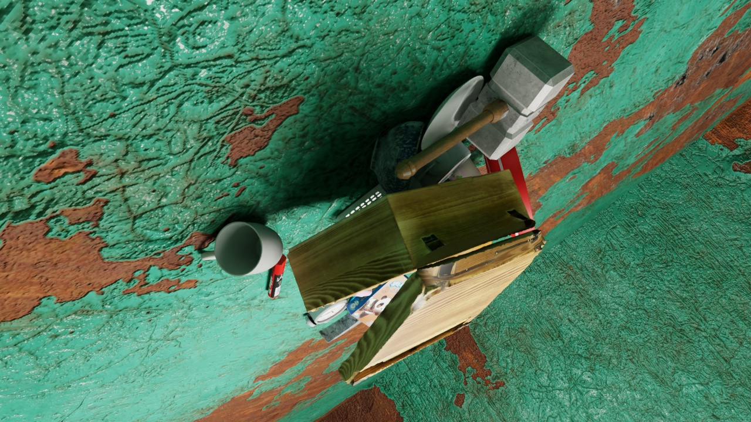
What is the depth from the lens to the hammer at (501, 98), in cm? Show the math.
Edges: (536, 36), (403, 179)
True size across the line of sight ≈ 26.2 cm
Size in pixels = √((536 - 403)² + (179 - 36)²) = 195 px
Focal length ≈ 540 px
Depth = focal length · true size / size in pixels = 540 · 26.2 / 195 = 72.6 cm
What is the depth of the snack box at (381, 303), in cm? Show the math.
Edges: (403, 275), (363, 323)
True size across the line of sight ≈ 14.7 cm
Size in pixels = √((403 - 363)² + (323 - 275)²) = 62 px
Depth = focal length · true size / size in pixels = 540 · 14.7 / 62 = 128.0 cm
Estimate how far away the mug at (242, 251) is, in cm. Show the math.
Edges: (202, 254), (282, 254)
True size across the line of sight ≈ 11.2 cm
Size in pixels = 282 - 202 = 80 px
Depth = focal length · true size / size in pixels = 540 · 11.2 / 80 = 75.6 cm
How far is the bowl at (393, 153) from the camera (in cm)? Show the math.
Edges: (407, 121), (387, 193)
True size across the line of sight ≈ 10.4 cm
Size in pixels = √((407 - 387)² + (193 - 121)²) = 75 px
Depth = focal length · true size / size in pixels = 540 · 10.4 / 75 = 74.9 cm
